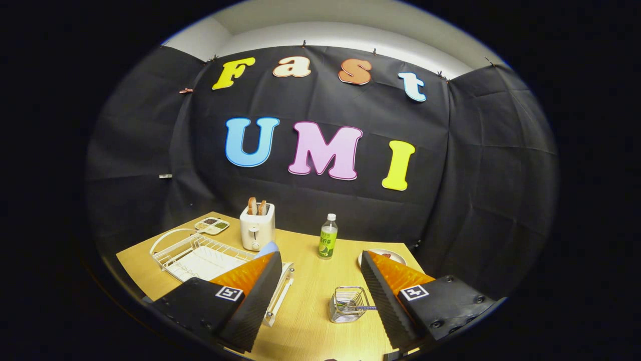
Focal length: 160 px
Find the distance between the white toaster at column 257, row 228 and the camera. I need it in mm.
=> 513 mm
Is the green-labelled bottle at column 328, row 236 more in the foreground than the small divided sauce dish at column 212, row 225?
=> yes
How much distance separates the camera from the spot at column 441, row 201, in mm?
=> 810 mm
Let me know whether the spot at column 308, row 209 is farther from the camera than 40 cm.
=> yes
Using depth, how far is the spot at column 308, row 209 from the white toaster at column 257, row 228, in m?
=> 0.344 m
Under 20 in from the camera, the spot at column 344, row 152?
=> no
